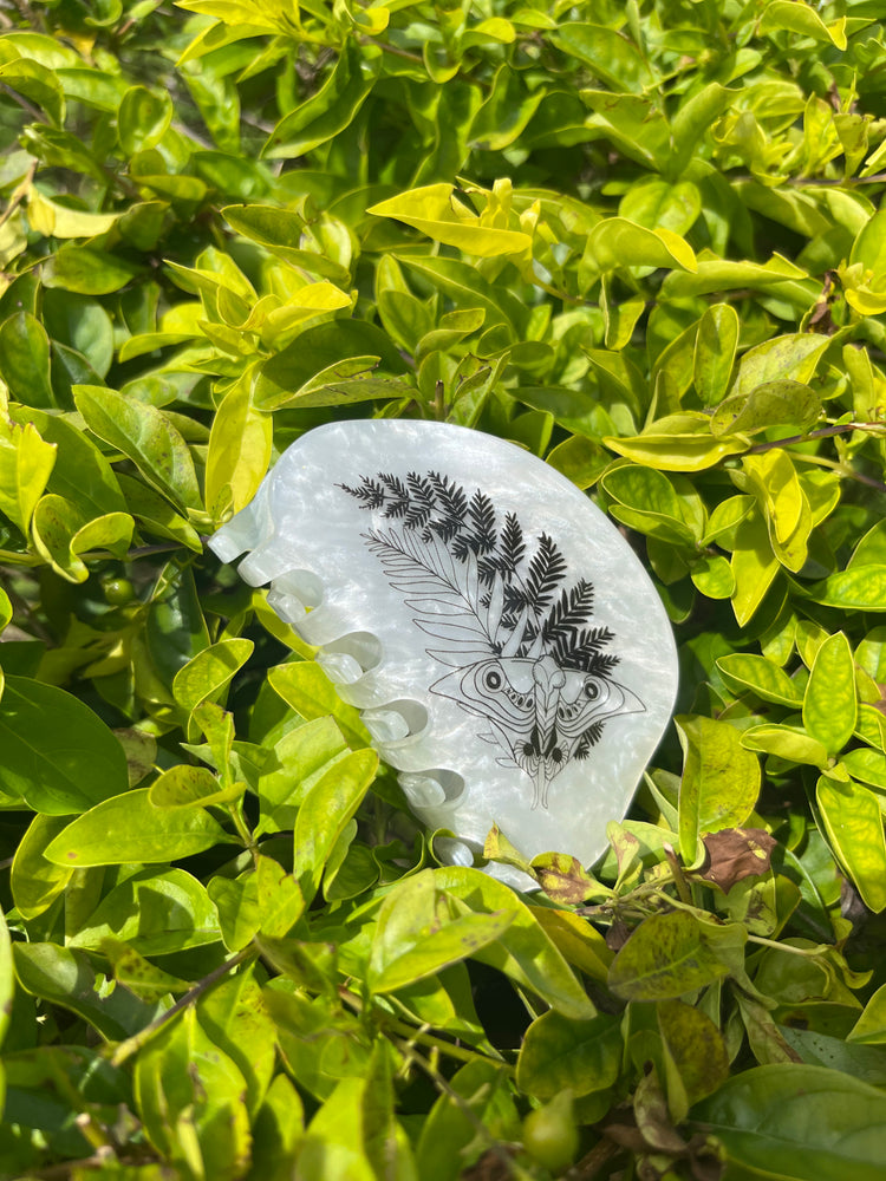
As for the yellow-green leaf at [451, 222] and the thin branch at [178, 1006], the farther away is the yellow-green leaf.
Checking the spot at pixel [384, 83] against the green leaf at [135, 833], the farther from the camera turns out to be the spot at pixel [384, 83].
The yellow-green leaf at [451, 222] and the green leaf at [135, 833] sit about 148 mm from each other.
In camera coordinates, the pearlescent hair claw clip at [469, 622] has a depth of 258 mm.
